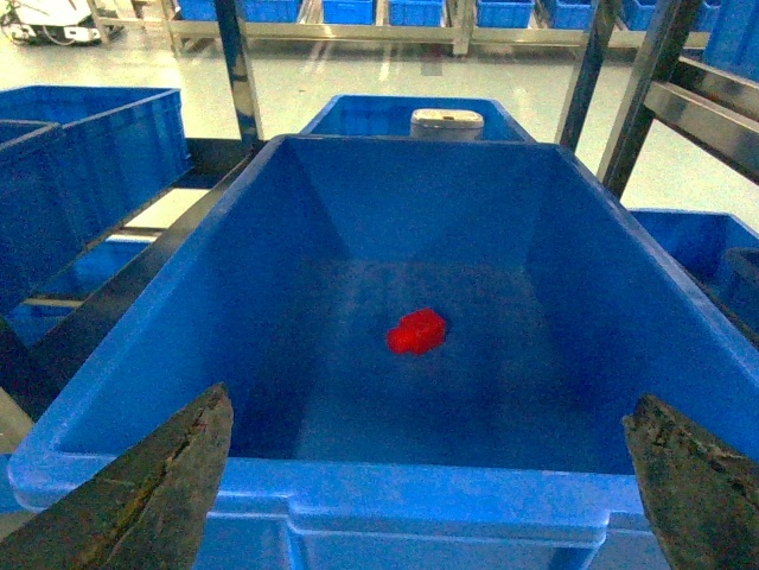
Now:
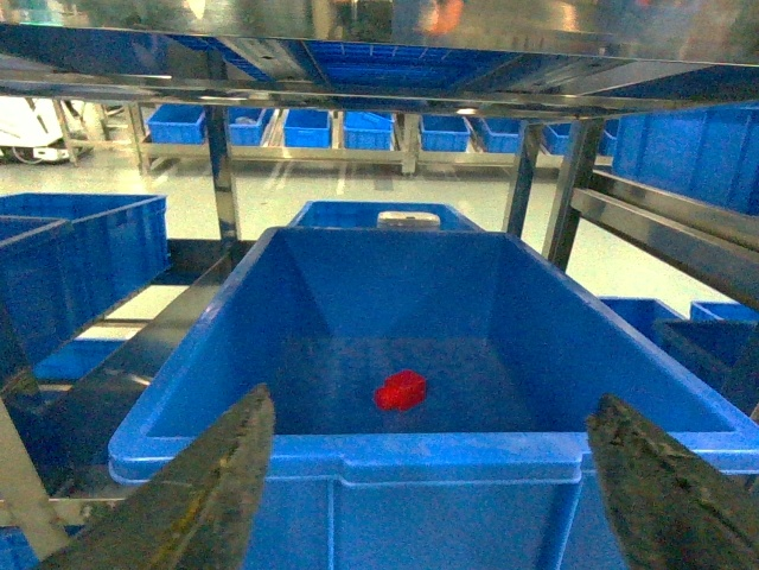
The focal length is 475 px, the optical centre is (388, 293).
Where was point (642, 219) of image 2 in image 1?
[732, 125]
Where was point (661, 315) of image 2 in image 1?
[734, 234]
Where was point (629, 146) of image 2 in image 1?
[731, 23]
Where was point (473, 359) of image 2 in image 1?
[506, 292]
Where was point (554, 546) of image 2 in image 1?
out of view
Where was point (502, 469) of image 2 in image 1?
[496, 528]
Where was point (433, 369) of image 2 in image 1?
[458, 303]
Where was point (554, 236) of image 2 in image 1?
[618, 141]
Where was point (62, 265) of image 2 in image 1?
[59, 175]
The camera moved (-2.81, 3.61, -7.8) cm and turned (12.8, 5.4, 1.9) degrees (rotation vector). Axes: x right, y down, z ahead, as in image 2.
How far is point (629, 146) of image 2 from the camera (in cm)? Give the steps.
In image 1: (731, 23)
Lens distortion: small
Corrected for the turn = (731, 23) rotated by (-12.8, -5.4, -1.9) degrees = (634, 151)
Shift in x = 634 - 629 = 5 px, too small to triangulate
Depth by eye ≈ 108.7 cm
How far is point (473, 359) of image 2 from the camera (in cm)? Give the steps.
In image 1: (506, 292)
Lens distortion: small
Corrected for the turn = (506, 292) rotated by (-12.8, -5.4, -1.9) degrees = (463, 396)
Shift in y = 396 - 359 = 37 px
Pixels from centre = 396 - 293 = 103 px
Depth = (focal length × move down - pixels from centre × move ahead) / shift = (475 × 3.61 - 103 × (-7.8)) / 37 = (1714.75 - (-803.4)) / 37 = 2518.15 / 37 = 68.1 cm
